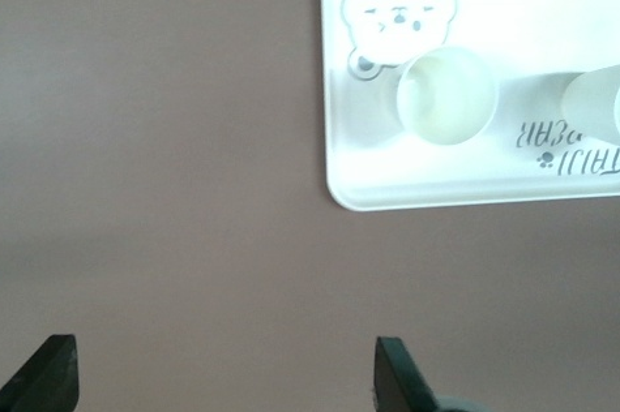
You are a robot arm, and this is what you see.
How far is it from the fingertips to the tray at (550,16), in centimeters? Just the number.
44.1
